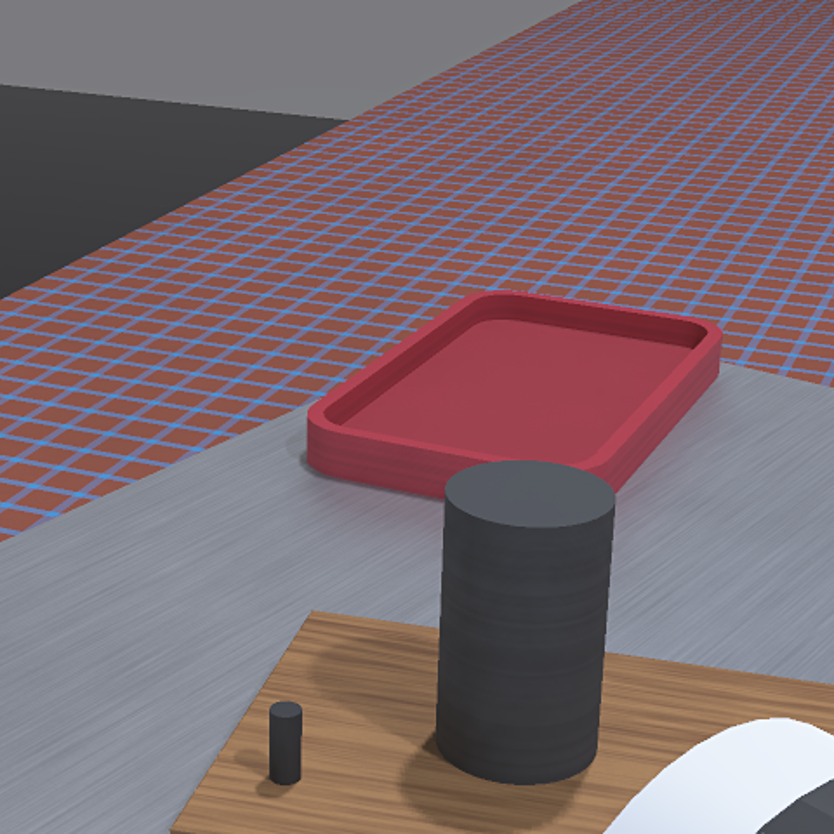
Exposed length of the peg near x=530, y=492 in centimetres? 4.7 centimetres
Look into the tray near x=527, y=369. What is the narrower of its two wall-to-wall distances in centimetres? 7.1 centimetres
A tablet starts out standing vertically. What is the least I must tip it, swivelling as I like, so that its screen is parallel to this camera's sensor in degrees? 21 degrees
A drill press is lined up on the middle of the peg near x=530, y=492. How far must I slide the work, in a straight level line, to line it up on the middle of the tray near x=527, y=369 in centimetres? 20.3 centimetres
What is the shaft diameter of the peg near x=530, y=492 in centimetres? 2.8 centimetres
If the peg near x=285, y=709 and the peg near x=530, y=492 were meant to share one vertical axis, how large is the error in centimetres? 4.1 centimetres
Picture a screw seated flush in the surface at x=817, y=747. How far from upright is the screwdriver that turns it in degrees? 15 degrees
